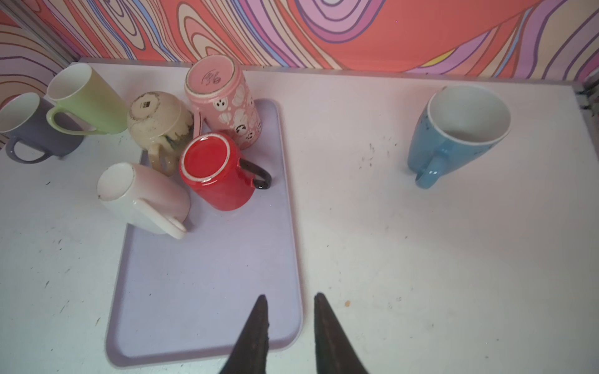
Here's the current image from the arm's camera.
Is a small leftward camera yaw a good way to centre the blue mug at (462, 125)?
=> No.
If someone said the blue mug at (462, 125) is to the right of the black handle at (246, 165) in this photo, would they be wrong?
=> No.
If the photo is revealed on screen with a downward wipe, which of the red cup or the pink mug at (217, 91) shows up first?
=> The pink mug.
